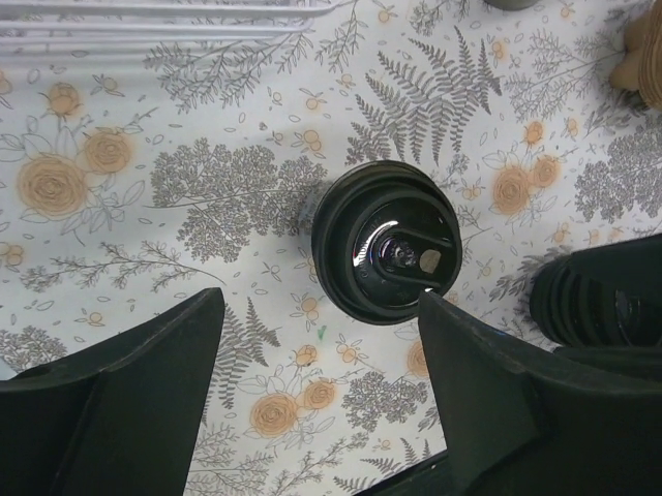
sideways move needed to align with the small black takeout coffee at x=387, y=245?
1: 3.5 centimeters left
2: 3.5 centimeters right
2: 3.5 centimeters right
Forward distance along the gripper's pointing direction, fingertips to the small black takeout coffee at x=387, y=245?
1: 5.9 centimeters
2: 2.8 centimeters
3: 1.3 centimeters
1: 5.9 centimeters
